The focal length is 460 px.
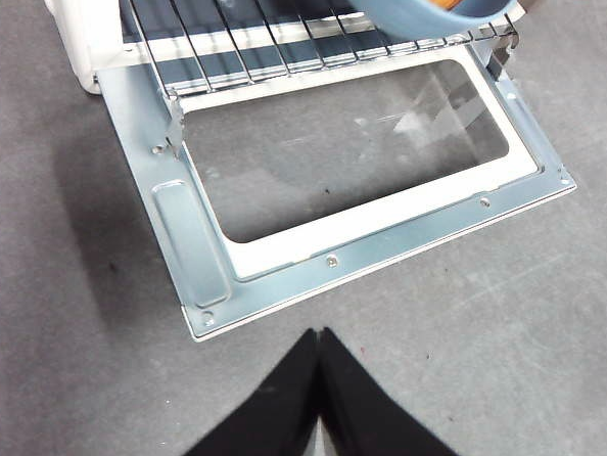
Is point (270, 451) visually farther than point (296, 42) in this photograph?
No

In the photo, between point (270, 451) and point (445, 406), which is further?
point (445, 406)

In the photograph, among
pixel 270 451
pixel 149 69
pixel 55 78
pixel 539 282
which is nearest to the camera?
pixel 270 451

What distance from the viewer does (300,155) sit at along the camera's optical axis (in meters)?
0.338

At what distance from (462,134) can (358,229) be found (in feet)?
0.542

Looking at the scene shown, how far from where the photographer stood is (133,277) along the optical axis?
0.277 meters

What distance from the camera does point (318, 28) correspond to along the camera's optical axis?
1.029 ft

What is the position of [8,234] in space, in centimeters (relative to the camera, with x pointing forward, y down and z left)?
(26.7, 0.4, 16.5)

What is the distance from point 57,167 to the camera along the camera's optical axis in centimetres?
28.9

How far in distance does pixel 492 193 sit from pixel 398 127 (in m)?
0.095

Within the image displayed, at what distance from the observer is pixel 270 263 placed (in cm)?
26.1

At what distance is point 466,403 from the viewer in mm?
303

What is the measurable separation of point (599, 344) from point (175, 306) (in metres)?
0.312

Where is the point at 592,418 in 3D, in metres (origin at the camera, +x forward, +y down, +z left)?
(0.323, 0.135, -0.205)

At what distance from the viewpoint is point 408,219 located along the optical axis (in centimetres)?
29.6

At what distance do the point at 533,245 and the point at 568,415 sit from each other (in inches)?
4.95

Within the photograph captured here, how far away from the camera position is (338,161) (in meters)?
0.345

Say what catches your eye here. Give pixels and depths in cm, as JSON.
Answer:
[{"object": "bowl", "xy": [415, 8], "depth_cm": 22.6}, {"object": "lowered oven door", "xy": [373, 243], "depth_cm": 28.2}, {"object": "table", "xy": [557, 320], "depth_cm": 34.6}]
